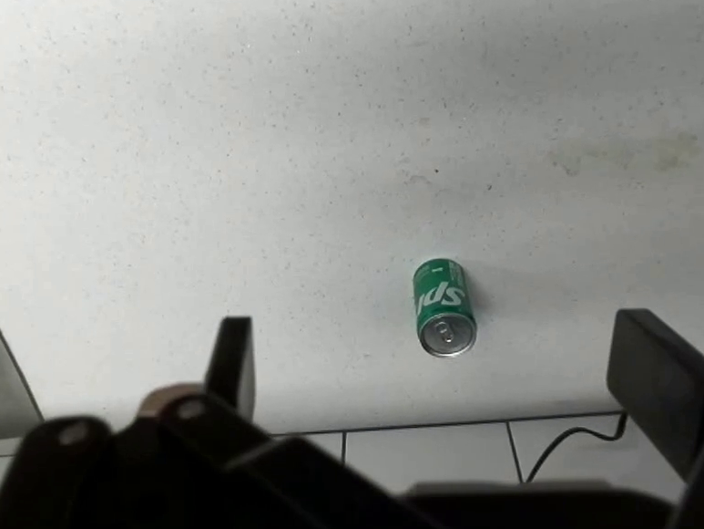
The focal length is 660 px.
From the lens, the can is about 25 inches away.
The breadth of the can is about 2 inches.
